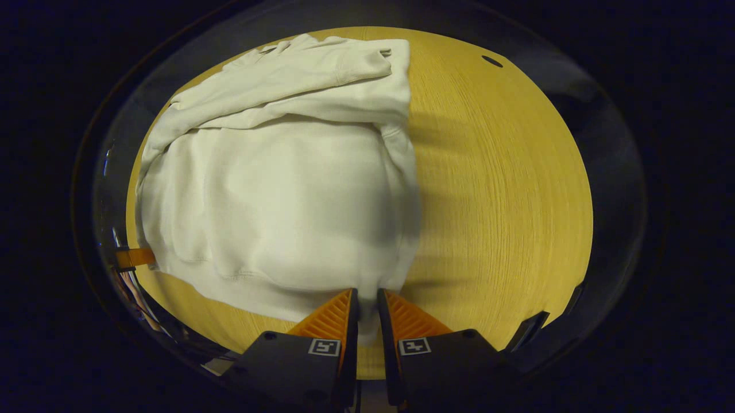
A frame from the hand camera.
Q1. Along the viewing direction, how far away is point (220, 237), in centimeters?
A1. 12.4 cm from the camera.

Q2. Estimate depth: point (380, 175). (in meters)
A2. About 0.141 m from the camera.

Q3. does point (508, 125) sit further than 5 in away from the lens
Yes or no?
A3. Yes.

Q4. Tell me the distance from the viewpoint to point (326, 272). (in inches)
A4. The depth is 5.1 in.

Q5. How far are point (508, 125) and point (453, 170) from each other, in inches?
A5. approx 5.4 in

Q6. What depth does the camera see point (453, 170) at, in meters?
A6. About 0.156 m.

